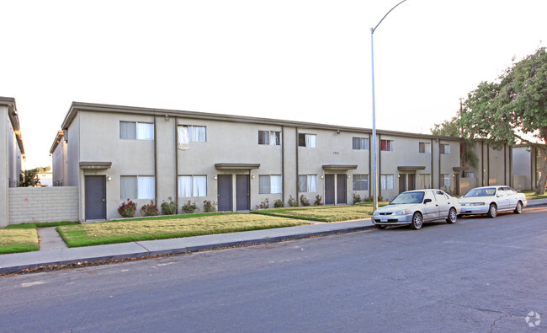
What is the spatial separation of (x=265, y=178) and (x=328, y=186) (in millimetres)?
5681

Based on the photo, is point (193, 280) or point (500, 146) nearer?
point (193, 280)

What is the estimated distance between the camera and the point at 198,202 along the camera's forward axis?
2205cm

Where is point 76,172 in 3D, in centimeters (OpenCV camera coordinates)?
(-1040, 31, 2017)

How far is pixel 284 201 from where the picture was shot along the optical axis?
84.3 feet

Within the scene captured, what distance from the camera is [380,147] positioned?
31531mm

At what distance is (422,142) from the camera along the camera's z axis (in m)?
35.2

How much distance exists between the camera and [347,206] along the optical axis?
2456cm

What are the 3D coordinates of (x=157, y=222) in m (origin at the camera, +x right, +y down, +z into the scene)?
(-4.94, 2.40, 16.33)

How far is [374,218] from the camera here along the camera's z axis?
49.9ft

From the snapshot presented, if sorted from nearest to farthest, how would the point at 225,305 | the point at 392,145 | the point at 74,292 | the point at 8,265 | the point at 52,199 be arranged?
the point at 225,305 → the point at 74,292 → the point at 8,265 → the point at 52,199 → the point at 392,145

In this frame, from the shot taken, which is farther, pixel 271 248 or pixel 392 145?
pixel 392 145

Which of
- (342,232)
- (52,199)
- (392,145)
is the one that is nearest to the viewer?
(342,232)

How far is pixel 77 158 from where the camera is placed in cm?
1930

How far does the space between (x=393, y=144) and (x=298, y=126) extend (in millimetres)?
10700

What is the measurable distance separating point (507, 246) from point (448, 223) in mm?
6219

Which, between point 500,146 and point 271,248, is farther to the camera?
point 500,146

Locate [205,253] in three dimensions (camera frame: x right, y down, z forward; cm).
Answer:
(-189, 241, 1066)

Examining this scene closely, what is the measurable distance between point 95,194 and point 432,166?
29.2 metres

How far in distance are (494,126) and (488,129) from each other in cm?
67

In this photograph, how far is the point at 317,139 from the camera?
2772 cm

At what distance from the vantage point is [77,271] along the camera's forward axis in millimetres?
8719

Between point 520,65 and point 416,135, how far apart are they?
1022 centimetres
